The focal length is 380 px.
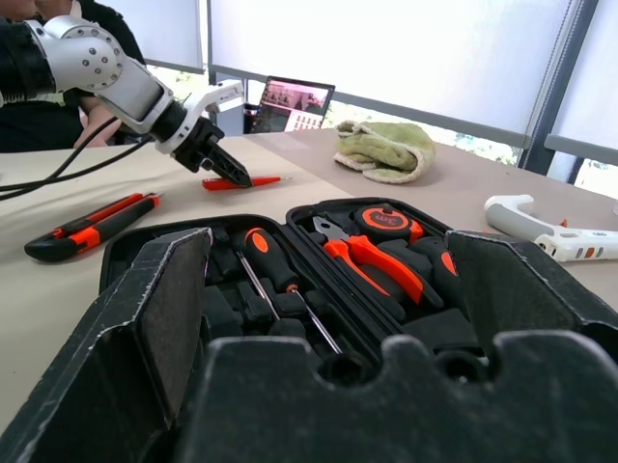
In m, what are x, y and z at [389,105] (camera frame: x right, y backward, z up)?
(0.199, -0.908, 0.295)

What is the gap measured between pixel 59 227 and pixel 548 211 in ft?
1.837

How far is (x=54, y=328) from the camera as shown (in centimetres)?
24.6

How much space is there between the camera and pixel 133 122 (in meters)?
0.373

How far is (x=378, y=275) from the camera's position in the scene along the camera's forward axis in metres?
0.292

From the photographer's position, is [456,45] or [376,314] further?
[456,45]

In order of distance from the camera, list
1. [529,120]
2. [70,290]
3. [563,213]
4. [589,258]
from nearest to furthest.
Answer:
[70,290] → [589,258] → [563,213] → [529,120]

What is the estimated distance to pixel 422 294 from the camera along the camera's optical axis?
269 millimetres

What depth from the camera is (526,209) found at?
1.518 feet

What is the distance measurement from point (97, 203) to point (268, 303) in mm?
267

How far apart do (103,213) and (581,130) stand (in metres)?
0.801

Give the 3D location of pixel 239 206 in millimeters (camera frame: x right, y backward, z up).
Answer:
(-75, -431, 25)

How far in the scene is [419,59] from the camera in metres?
0.854

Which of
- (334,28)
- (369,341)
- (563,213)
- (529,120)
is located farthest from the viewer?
(334,28)

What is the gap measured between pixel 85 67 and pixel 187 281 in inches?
12.84

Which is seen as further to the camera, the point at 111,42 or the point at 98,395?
the point at 111,42

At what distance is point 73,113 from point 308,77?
65.0 centimetres

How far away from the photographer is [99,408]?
0.191ft

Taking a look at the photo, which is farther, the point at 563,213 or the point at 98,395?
the point at 563,213

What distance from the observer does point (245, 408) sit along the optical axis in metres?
0.044

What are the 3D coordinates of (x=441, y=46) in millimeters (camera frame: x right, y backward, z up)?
(294, -821, 395)

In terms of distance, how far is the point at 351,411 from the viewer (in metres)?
0.043
